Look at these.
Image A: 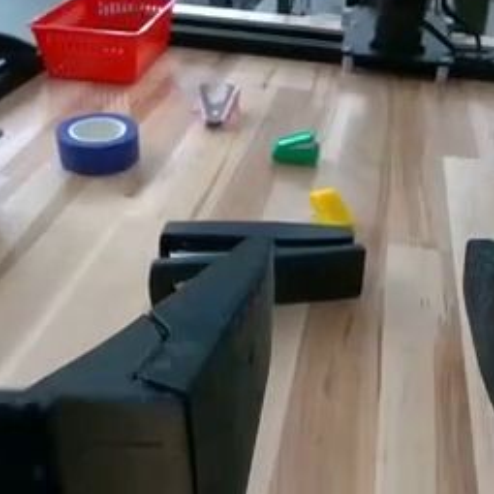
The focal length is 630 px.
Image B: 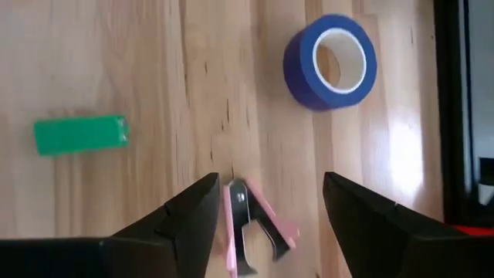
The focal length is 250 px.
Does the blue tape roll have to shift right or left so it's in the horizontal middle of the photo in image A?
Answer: right
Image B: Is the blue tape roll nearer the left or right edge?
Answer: right
